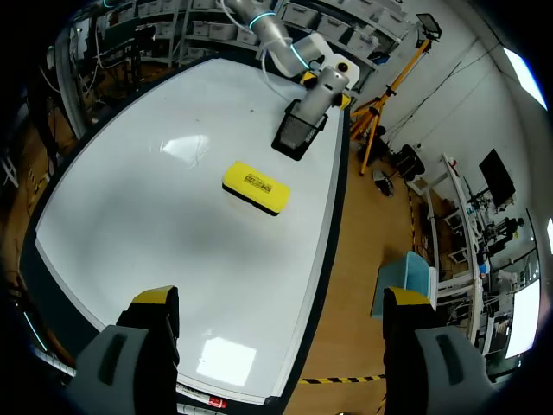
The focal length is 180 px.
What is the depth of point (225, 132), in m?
0.355
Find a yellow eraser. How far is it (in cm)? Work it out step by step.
Location: (244, 181)
Endpoints: (227, 172), (285, 204)
Apparent span = √((285 − 227)² + (204 − 172)²) = 66 px
Real span ≈ 11.2 cm
Distance from the camera = focal length × real span ÷ apparent span = 180 × 11.2 ÷ 66 = 30.5 cm
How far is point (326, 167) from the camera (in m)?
0.408
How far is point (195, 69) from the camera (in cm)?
44.8
